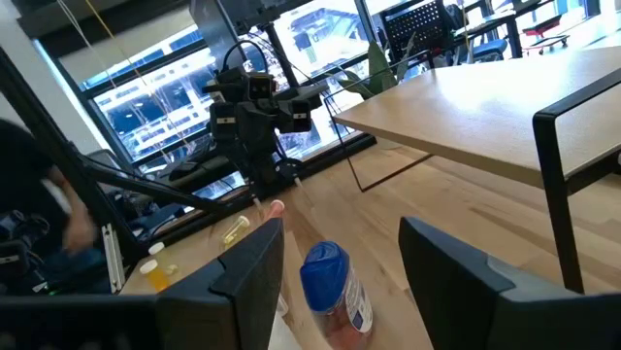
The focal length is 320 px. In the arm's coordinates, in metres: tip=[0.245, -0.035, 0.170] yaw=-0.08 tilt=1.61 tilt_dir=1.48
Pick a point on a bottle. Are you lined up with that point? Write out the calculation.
Bottle: pixel (337, 297)
Where the gripper would land, going straight down: below the picture
Error right in the picture ≈ -0.041 m
Error up in the picture ≈ 0.115 m
Picture right, in the arm's axes = (cos(yaw), sin(yaw)) = (cos(-0.08), sin(-0.08)) = (0.997, -0.080)
Picture up, in the arm's axes = (-sin(yaw), cos(yaw)) = (0.080, 0.997)
Move = error right * picture right + error up * picture up = -0.041 * (0.997, -0.080) + 0.115 * (0.080, 0.997) = (-0.032, 0.118) m
New position = tip + move = (0.245, -0.035) + (-0.032, 0.118) = (0.213, 0.083) m
Length of the move = sqrt((-0.032)^2 + 0.118^2) = 0.122 m
Lined up (within 0.02 m)? 0.122 >= 0.02, so no
